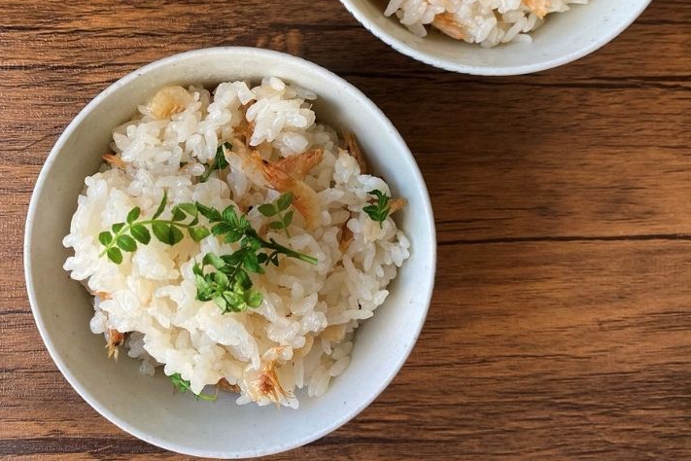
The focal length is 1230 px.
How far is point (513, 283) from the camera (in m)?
0.40
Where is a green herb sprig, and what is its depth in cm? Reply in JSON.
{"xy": [220, 225], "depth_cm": 33.3}
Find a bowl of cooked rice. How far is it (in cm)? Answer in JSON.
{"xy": [228, 252], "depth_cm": 33.7}
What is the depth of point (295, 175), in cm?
35.4
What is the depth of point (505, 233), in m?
0.40
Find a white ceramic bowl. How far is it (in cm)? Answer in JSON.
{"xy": [155, 392], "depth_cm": 36.4}
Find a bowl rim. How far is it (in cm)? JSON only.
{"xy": [38, 203], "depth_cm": 34.8}
